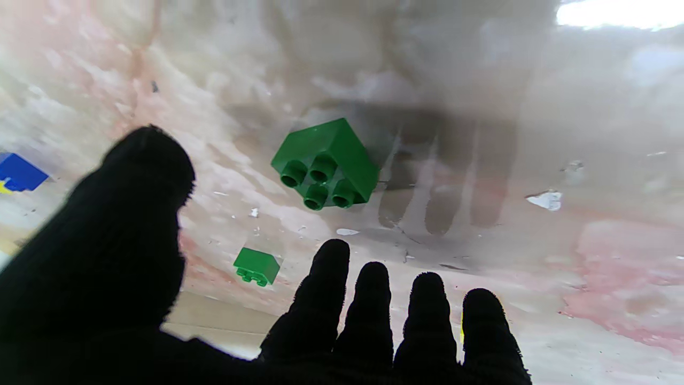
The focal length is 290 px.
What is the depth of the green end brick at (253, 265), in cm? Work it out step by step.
True size ~ 4.2 cm
Opposite edges: (235, 260), (276, 273)
Size in the image = sqrt((276 - 235)**2 + (273 - 260)**2) = 43 px
Depth = focal length * true size / size in the image = 290 * 4.2 / 43 = 28.3 cm
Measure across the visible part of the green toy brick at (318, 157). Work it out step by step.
True size ~ 3.9 cm
Opposite edges: (300, 130), (350, 206)
Size in the image = sqrt((350 - 300)**2 + (206 - 130)**2) = 91 px
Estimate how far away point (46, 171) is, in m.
0.268
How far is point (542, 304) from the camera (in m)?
0.201
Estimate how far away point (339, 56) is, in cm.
9.6
